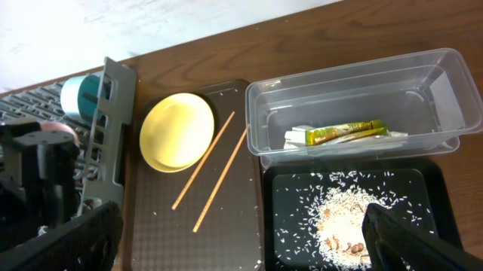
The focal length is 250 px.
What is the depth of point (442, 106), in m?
0.39
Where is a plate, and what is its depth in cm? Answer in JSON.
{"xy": [178, 124], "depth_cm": 56.9}
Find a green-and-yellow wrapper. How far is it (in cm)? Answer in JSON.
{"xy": [319, 135], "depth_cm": 42.8}
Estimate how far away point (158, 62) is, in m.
0.66
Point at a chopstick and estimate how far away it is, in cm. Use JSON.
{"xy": [219, 135], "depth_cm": 52.7}
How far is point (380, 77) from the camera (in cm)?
41.9
